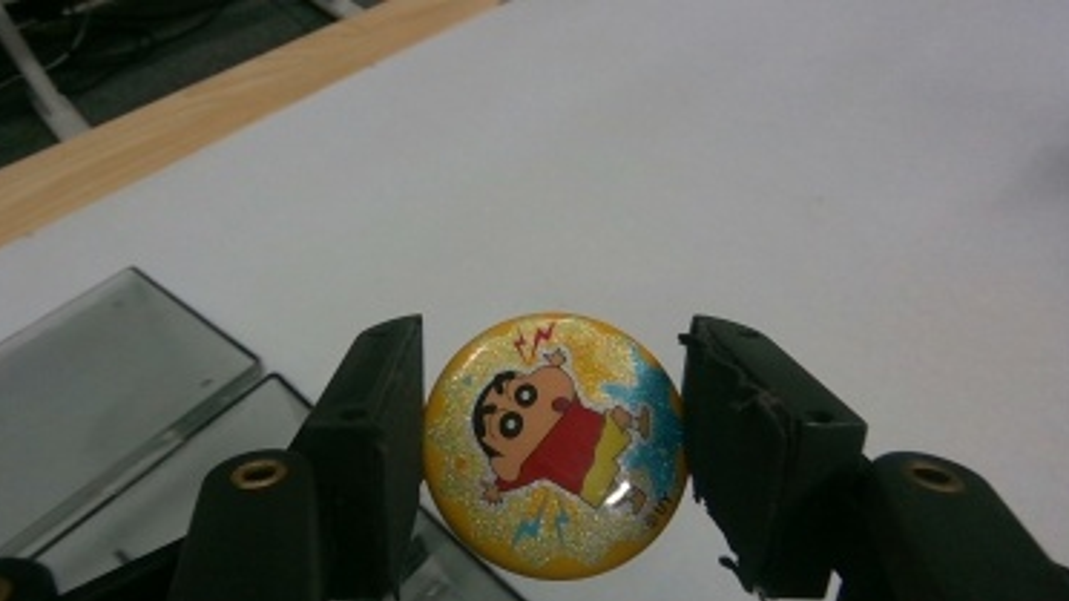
Q: What would you say the width of the round badge is?
A: about 3.7 cm
